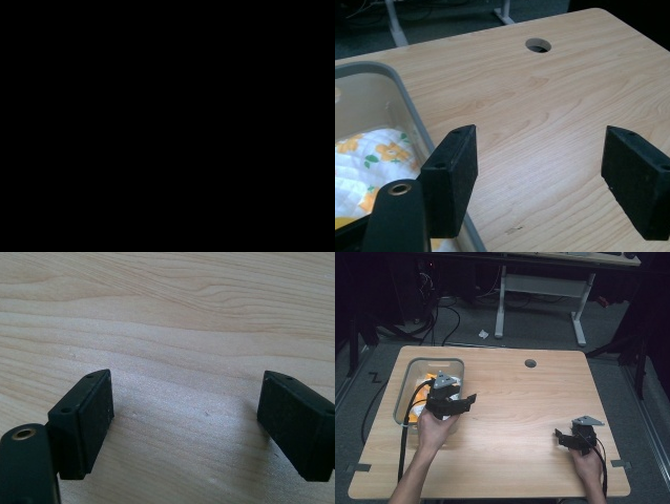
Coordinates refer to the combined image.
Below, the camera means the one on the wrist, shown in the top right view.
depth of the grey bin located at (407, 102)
0.221 m
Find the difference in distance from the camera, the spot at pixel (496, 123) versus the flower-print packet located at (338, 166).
0.094 m
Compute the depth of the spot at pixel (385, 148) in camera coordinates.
0.242 m
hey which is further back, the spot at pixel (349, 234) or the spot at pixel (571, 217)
the spot at pixel (571, 217)
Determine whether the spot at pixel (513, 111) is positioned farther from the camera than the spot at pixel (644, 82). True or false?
false
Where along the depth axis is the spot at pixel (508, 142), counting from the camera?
0.310 m
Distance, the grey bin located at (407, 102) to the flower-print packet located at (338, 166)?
0.091 m
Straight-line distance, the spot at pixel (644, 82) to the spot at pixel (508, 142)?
0.279 m
